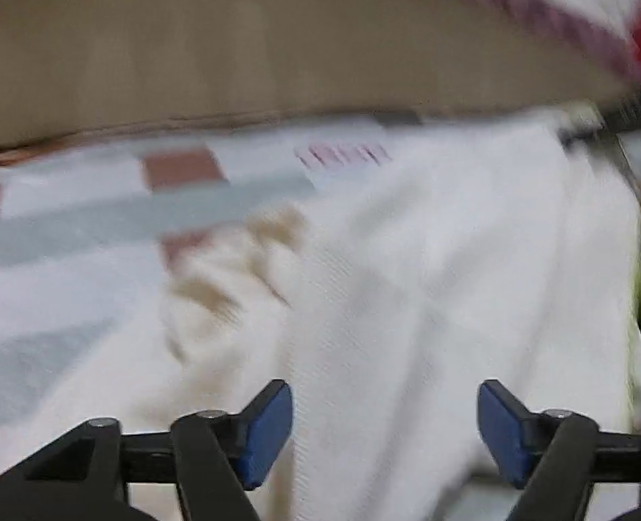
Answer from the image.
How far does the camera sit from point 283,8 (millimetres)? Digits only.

470

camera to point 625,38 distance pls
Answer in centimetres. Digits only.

59.1

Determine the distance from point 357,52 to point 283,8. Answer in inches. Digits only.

4.1

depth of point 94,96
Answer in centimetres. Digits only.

45.3

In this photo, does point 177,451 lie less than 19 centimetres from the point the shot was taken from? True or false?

True.

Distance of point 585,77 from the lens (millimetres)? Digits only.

671

